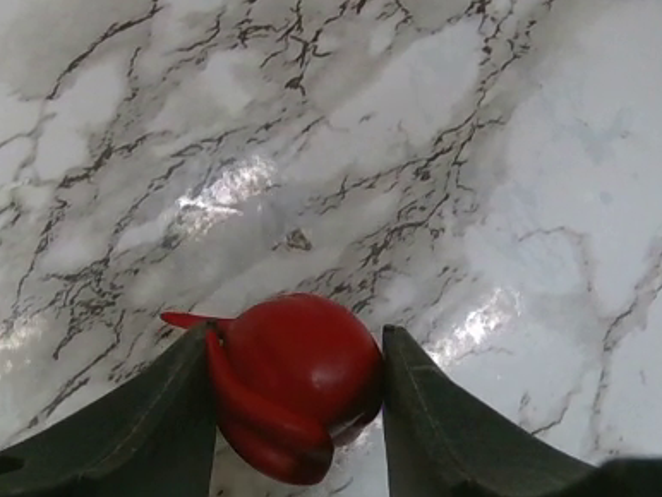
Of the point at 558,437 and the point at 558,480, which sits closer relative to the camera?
the point at 558,480

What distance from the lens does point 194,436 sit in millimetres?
111

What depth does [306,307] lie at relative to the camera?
13.4cm

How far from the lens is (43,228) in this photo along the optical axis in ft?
0.533

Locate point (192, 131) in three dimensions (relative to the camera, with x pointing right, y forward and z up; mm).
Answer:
(-36, 175, 31)

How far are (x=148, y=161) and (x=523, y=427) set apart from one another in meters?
0.129

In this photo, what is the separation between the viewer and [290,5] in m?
0.187

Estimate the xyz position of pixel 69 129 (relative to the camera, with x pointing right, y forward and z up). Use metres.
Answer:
(-0.065, 0.167, 0.030)

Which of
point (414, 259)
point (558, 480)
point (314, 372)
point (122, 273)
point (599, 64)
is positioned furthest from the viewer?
point (599, 64)

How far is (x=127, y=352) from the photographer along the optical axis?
16.5 centimetres

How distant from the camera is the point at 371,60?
0.192m

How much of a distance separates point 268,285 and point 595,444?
11.0 centimetres

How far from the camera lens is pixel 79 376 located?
0.161m

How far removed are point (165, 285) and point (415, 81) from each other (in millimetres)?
92

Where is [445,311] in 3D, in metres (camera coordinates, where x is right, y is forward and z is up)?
(0.032, 0.190, -0.018)

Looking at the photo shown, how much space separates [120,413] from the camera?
0.094 m

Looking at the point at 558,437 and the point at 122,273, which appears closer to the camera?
the point at 122,273

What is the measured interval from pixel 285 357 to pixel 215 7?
104mm

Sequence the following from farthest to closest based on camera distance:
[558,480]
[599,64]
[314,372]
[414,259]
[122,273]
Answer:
[599,64] → [414,259] → [122,273] → [314,372] → [558,480]

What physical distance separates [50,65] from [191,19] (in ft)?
0.124

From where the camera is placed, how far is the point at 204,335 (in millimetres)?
137

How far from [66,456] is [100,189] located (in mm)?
100
